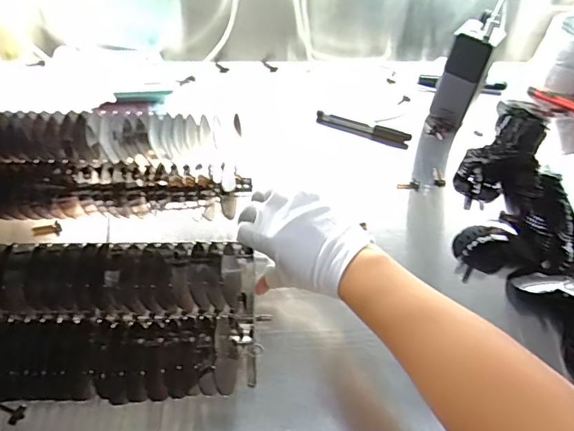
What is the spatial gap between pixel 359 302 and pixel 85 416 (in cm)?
29.4

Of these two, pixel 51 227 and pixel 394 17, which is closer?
pixel 51 227

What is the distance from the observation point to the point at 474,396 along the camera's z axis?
0.930 ft

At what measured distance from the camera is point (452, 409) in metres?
0.295

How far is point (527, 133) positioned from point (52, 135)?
57.0cm

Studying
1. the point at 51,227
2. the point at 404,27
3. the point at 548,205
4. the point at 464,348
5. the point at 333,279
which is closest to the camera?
the point at 464,348

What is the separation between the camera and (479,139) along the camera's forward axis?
72.0 centimetres

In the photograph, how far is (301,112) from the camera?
2.486 feet

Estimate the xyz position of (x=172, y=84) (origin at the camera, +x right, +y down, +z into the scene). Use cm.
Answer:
(-16.8, -19.1, 72.3)

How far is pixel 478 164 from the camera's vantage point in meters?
0.631

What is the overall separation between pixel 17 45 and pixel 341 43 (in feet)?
1.684

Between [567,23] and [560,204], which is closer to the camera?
[560,204]

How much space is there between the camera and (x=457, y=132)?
73.8cm

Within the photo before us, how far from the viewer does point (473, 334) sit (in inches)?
12.04

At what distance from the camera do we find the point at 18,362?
32.4cm

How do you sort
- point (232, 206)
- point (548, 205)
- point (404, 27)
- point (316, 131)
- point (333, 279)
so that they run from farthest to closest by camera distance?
point (404, 27), point (316, 131), point (548, 205), point (232, 206), point (333, 279)

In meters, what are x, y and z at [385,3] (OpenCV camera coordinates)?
(0.176, -0.379, 0.888)

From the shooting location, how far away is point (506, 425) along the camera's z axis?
0.264 m

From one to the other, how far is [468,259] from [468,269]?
0.047ft

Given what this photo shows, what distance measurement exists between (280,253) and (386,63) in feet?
1.673

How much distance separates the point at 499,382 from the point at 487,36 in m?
0.494

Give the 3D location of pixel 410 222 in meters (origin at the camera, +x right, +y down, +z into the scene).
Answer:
(0.204, 0.012, 0.818)

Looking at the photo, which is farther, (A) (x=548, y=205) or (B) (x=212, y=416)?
(A) (x=548, y=205)
